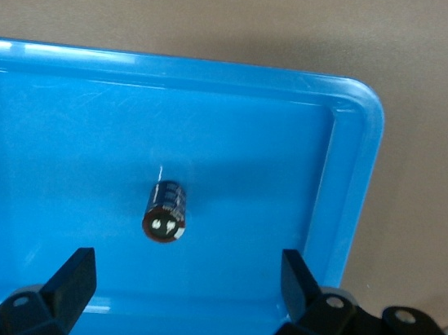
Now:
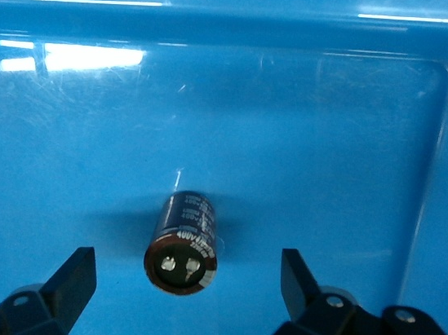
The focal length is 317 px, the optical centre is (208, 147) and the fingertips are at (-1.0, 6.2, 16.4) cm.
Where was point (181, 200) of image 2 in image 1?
[164, 187]
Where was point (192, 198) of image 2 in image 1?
[171, 185]
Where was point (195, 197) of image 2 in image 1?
[173, 185]
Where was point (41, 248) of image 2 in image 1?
[65, 217]
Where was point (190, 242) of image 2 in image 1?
[169, 211]
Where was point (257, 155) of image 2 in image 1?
[214, 158]
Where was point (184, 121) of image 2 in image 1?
[168, 135]
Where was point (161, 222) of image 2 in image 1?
[151, 200]
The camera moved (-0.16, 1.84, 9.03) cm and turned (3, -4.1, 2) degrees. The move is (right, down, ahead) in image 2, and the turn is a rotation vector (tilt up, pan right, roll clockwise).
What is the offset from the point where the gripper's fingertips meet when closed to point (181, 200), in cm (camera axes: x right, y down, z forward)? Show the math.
Match in image 1: (164, 187)
Lens distortion: small
With the camera's turn undone = (164, 187) rotated by (-3, 4.1, -2) degrees = (188, 205)
Parallax in x = 188 − 181 = 7 px, too small to triangulate
Depth by eye ≈ 16.1 cm
Right of the camera = (x − centre x) × depth / focal length = (181 − 208) × 16.1 / 317 = -1.4 cm
Down from the camera = (y − centre y) × depth / focal length = (200 − 147) × 16.1 / 317 = 2.7 cm
Offset = (right, down, depth) − fingertips = (-1.4, 2.7, 16.1) − (-1.0, 6.2, 16.4) = (-0.4, -3.5, -0.3) cm
Between the fingers? no
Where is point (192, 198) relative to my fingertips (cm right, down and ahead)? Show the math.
Match in image 1: (171, 185)
Lens distortion: small
With the camera's turn undone = (171, 185) rotated by (-3, 4.1, -2) degrees = (195, 203)
Parallax in y = 203 − 198 = 5 px, too small to triangulate
Depth by eye ≈ 16.4 cm
Right of the camera = (x − centre x) × depth / focal length = (192 − 208) × 16.4 / 317 = -0.8 cm
Down from the camera = (y − centre y) × depth / focal length = (198 − 147) × 16.4 / 317 = 2.6 cm
Offset = (right, down, depth) − fingertips = (-0.8, 2.6, 16.4) − (-1.0, 6.2, 16.4) = (0.2, -3.6, 0.0) cm
Between the fingers? no
